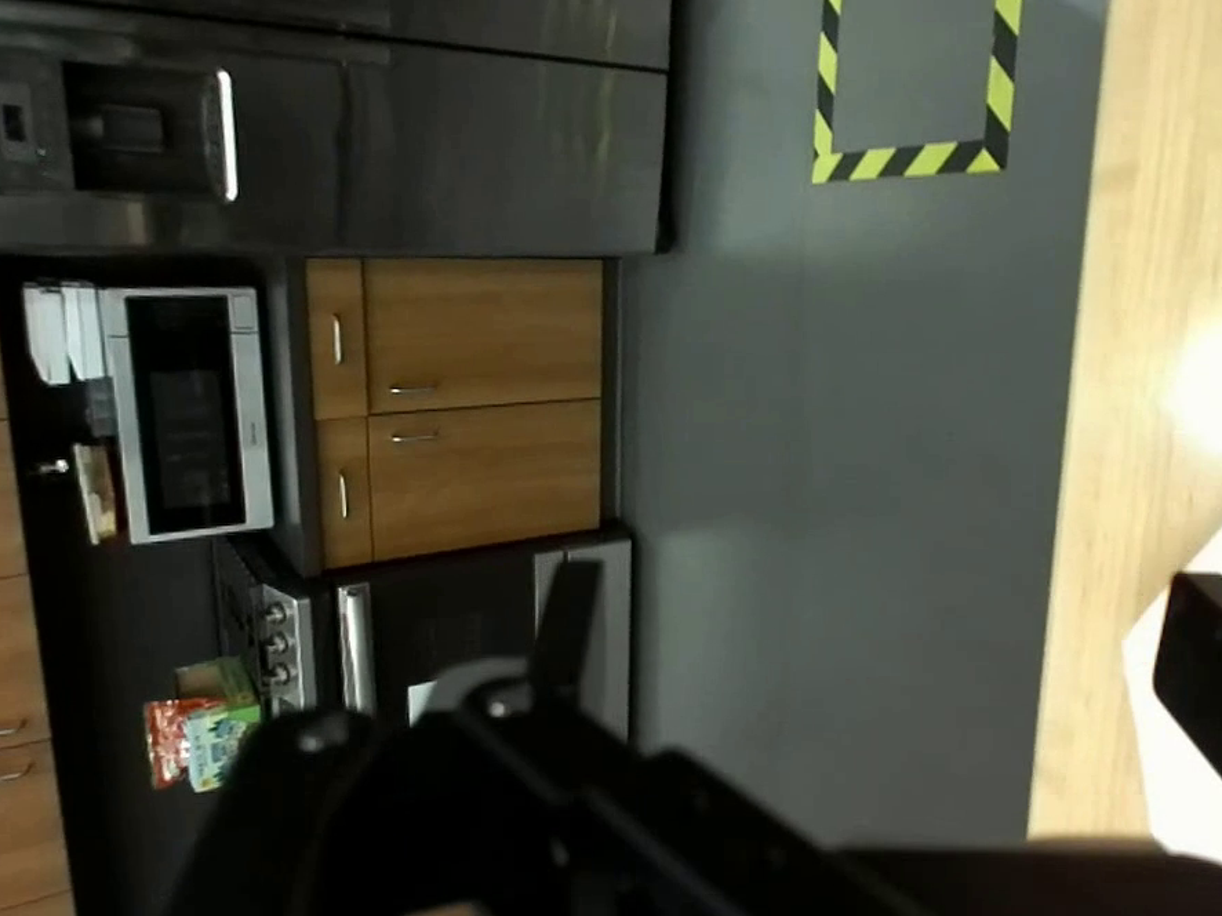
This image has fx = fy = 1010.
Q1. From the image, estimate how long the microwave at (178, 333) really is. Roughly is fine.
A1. About 0.6 meters

